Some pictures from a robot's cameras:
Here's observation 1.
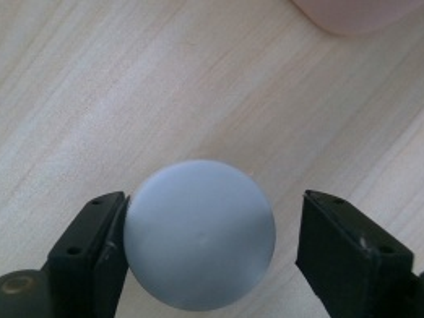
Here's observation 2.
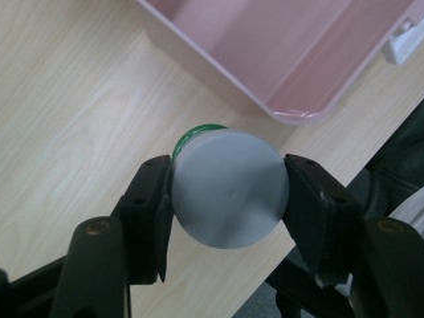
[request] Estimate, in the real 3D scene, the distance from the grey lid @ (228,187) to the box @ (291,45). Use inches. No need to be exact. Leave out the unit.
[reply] 9
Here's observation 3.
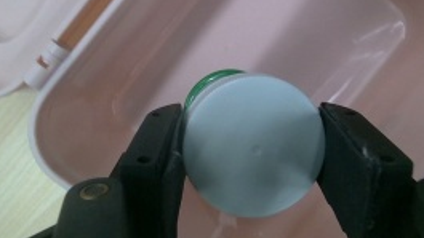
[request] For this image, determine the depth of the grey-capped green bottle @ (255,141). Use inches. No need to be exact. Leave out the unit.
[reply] 4
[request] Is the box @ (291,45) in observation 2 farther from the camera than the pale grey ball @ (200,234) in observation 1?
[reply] Yes.
